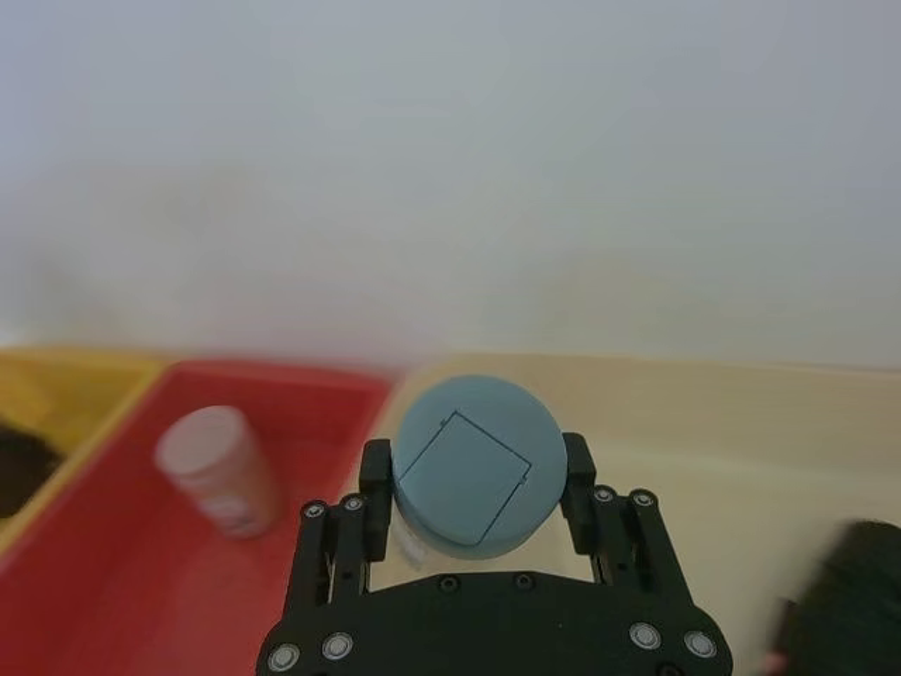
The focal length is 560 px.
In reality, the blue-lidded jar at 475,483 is 2.0 in wide.
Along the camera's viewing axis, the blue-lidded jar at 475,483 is 6.0 in out.
